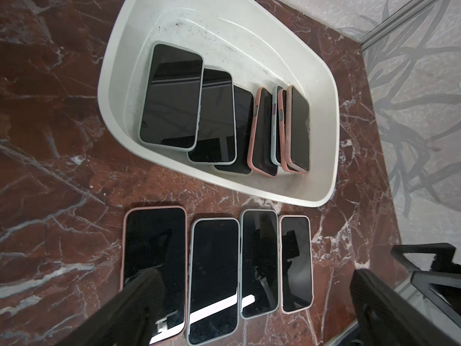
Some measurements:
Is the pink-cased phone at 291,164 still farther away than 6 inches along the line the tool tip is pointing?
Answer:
Yes
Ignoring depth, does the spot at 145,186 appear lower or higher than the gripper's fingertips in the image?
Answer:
In the image, the spot at 145,186 appears higher than the gripper's fingertips.
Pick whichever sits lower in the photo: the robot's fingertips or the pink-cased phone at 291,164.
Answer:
In the photo, the robot's fingertips appear lower than the pink-cased phone at 291,164.
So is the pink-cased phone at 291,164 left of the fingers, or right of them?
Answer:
Right, no doubt.
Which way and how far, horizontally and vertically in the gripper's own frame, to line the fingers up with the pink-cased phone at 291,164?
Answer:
Move 2.5 inches right and 2.7 inches down.
